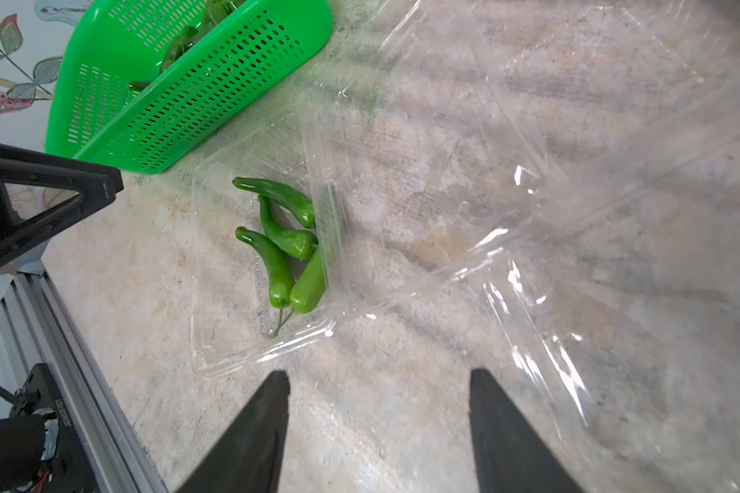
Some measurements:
Work out how far the gripper fingertips are from the green basket seen at (111, 126). I need it in centimeters. Roughly is fine. Answer in JSON. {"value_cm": 37}
